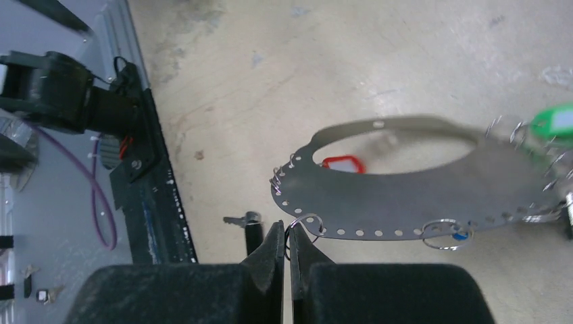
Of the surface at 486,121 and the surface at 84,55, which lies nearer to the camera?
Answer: surface at 486,121
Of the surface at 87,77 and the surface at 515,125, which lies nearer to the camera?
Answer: surface at 515,125
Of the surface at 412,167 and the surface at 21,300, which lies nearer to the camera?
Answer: surface at 412,167
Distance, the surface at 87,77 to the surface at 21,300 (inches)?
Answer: 19.6
